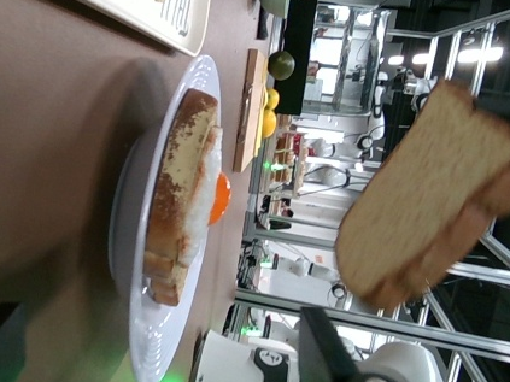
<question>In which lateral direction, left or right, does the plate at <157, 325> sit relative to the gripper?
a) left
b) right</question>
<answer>a</answer>
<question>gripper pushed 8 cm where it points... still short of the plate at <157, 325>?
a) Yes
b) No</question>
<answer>a</answer>
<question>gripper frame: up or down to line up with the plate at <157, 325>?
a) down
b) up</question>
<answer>a</answer>
